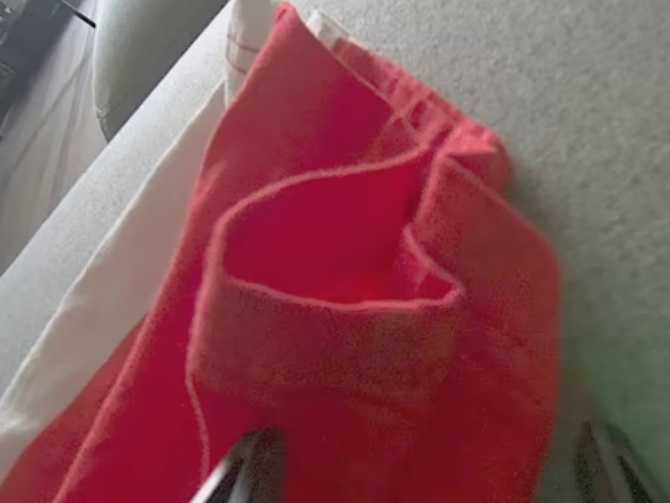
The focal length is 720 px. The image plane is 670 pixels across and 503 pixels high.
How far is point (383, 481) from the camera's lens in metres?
0.102

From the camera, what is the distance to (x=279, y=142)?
14.8cm

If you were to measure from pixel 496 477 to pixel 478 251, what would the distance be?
33 millimetres

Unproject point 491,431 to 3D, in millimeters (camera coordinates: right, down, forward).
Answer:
(22, 25, 98)

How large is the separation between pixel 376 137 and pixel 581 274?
57 millimetres

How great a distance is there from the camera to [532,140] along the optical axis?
12.1 centimetres

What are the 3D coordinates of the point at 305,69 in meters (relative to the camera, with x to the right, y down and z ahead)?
(-0.005, -0.036, 0.148)

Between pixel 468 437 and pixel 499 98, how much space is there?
64mm

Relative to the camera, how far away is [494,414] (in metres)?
0.098

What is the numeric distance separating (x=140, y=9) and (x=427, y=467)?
50.6 cm

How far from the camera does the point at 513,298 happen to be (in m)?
0.105

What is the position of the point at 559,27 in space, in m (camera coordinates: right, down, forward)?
(0.039, -0.039, 0.127)

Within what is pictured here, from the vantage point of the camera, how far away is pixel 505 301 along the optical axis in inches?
4.12

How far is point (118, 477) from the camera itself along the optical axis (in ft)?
0.456

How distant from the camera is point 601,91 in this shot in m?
0.113

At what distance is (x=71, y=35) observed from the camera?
2253 millimetres
